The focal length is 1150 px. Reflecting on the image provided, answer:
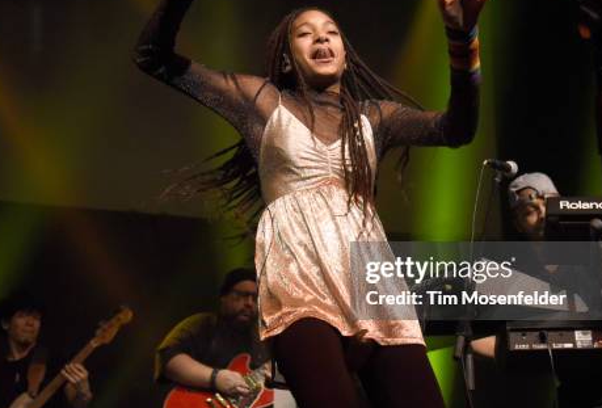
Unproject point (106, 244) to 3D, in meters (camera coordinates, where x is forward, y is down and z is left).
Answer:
(6.71, 0.24, 1.13)

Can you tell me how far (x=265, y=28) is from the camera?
265 inches

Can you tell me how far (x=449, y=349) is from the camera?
581 centimetres

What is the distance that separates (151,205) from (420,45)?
183 centimetres

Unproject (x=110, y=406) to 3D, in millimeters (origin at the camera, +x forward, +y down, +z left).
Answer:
(6659, 1166, 1098)

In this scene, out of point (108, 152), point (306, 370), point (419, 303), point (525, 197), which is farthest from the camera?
point (108, 152)

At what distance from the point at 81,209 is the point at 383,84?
11.8 ft

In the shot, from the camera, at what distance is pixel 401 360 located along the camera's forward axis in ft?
8.95

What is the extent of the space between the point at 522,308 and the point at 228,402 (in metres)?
1.98

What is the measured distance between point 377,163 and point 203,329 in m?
3.13

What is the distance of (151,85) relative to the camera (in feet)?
21.9

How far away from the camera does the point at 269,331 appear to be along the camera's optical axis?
2794 millimetres

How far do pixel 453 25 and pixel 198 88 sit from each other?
2.26 ft

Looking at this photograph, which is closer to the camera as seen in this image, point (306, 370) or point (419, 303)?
point (306, 370)

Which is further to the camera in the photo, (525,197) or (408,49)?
(408,49)

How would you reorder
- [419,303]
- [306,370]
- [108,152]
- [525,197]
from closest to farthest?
[306,370] < [419,303] < [525,197] < [108,152]

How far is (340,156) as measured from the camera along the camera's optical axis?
9.81 ft

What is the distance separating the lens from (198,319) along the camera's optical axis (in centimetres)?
608

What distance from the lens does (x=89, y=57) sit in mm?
6581

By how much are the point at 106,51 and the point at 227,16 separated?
2.39 feet

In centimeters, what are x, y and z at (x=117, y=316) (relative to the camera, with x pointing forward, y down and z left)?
(645, 63, 103)

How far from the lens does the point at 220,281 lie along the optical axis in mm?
6885

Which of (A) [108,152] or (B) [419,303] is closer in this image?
(B) [419,303]
